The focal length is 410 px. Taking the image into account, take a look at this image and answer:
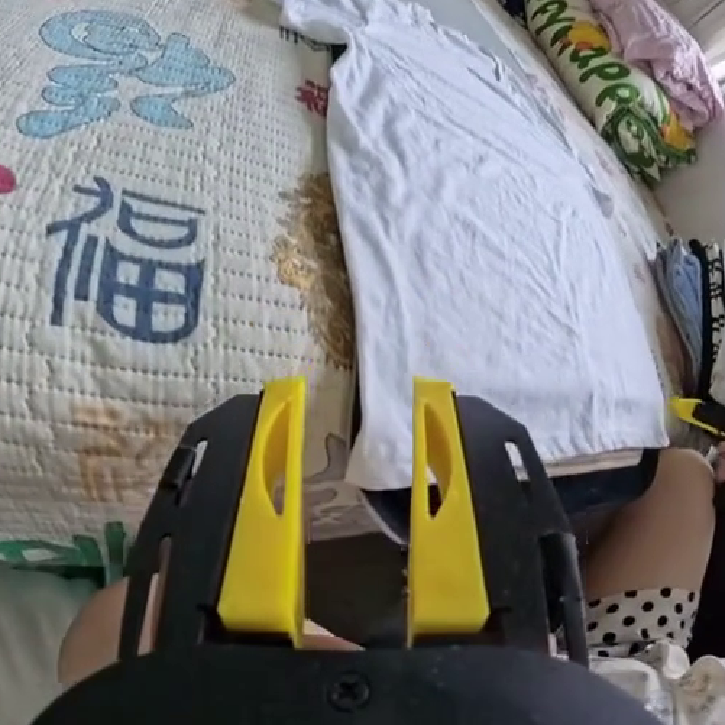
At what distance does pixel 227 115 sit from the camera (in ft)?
1.34

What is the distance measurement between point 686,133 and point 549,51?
1.01 meters

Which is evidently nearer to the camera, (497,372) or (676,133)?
(497,372)

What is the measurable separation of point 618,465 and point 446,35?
1062 millimetres

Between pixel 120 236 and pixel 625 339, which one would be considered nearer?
pixel 120 236

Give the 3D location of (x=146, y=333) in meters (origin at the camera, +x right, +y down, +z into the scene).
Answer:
(-0.162, -0.022, 0.282)

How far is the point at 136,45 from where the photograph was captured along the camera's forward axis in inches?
14.58

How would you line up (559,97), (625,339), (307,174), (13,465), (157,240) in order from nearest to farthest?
(13,465)
(157,240)
(307,174)
(625,339)
(559,97)

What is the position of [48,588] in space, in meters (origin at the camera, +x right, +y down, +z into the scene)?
(-0.506, 0.361, 0.475)

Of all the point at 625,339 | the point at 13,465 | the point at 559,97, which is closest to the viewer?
the point at 13,465

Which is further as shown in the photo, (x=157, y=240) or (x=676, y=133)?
(x=676, y=133)

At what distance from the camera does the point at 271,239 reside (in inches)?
14.69

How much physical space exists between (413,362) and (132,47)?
51.6cm

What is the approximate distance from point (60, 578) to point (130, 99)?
70.5cm

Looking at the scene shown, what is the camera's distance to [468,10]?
1225 mm

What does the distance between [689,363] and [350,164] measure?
4.114 feet

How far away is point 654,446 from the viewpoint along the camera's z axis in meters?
0.71

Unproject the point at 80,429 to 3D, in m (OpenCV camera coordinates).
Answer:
(-0.205, 0.048, 0.252)

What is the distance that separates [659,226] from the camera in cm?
189.0

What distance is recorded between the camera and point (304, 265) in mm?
385

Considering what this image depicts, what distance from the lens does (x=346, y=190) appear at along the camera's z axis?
430 mm

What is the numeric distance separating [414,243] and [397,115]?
243mm

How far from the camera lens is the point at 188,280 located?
310mm
